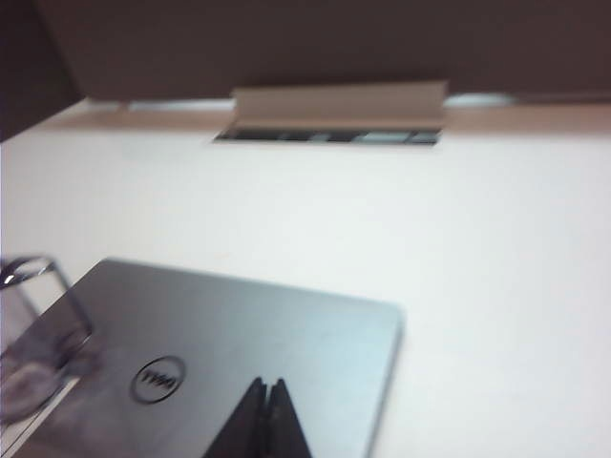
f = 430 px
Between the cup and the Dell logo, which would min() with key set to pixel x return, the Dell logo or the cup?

The cup

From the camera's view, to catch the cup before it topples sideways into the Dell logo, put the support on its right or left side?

Right

